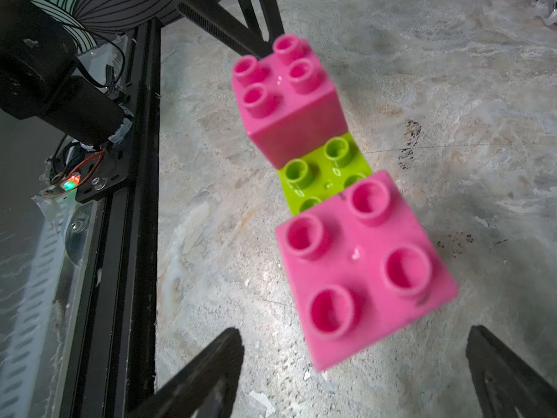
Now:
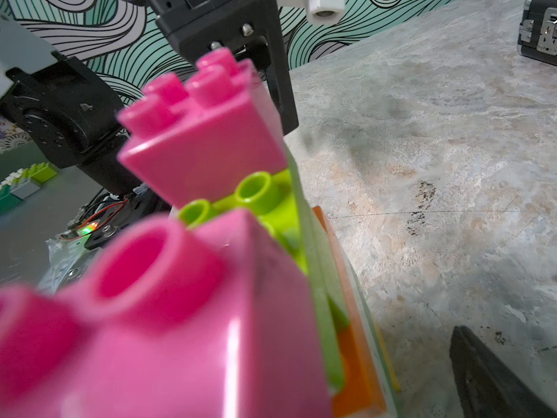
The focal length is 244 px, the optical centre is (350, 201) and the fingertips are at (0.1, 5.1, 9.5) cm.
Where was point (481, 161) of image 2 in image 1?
[460, 99]
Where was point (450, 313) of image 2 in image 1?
[435, 226]
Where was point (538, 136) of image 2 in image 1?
[508, 74]
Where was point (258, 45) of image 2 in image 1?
out of view
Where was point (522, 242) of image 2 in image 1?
[489, 170]
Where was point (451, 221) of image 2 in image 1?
[435, 155]
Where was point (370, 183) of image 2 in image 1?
[362, 123]
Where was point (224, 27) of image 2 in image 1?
out of view
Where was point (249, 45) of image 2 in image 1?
out of view
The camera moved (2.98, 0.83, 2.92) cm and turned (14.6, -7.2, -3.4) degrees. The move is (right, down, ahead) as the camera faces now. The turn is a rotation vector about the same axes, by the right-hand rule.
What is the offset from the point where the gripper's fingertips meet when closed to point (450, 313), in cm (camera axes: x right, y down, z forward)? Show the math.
Same point in image 1: (435, 226)
Lens distortion: small
Without the rotation = (435, 226) rotated by (-14.6, 7.2, 3.4) degrees = (475, 302)
Shift in x = 475 − 450 = 25 px
Pixels from centre = 475 − 350 = 125 px
Depth = (focal length × move right − pixels from centre × move ahead) / shift = (244 × 2.98 − 125 × 2.92) / 25 = (727.12 − 365) / 25 = 362.12 / 25 = 14.5 cm
Right of the camera ≈ 5.9 cm
Down from the camera ≈ 6.2 cm
Offset = (right, down, depth) − fingertips = (5.9, 6.2, 14.5) − (0.1, 5.1, 9.5) = (5.8, 1.1, 5.0) cm
If I closed now, would that point be between the fingertips? no
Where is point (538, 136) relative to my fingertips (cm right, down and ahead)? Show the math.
Same point in image 1: (508, 74)
Lens distortion: small, but non-square pixels can throw off triangulation
Estimated depth ≈ 22.6 cm
Right of the camera ≈ 17.4 cm
Down from the camera ≈ -5.7 cm
Offset = (right, down, depth) − fingertips = (17.4, -5.7, 22.6) − (0.1, 5.1, 9.5) = (17.3, -10.8, 13.1) cm
If I closed now, would that point be between the fingertips? no
